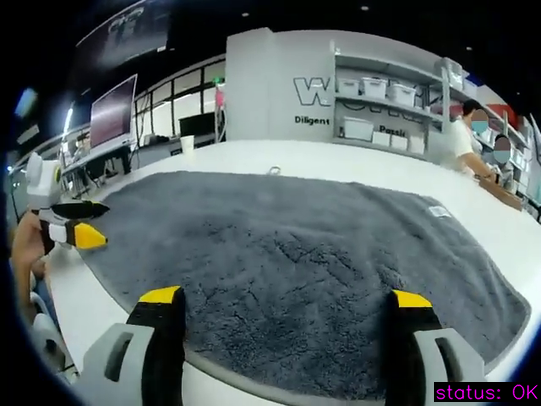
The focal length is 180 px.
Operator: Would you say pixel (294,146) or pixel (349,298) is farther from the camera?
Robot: pixel (294,146)
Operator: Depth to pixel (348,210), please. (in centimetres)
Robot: 22.5 cm
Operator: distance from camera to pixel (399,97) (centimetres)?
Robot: 141.8 cm
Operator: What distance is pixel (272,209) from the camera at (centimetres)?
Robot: 22.8 cm
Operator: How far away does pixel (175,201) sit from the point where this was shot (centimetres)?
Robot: 25.0 cm
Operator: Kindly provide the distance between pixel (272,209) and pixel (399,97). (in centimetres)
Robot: 225.4 cm
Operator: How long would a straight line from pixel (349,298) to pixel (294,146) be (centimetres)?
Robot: 76.6 cm
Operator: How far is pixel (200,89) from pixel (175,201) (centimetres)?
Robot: 412.5 cm
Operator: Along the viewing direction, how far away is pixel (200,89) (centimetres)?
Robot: 298.3 cm
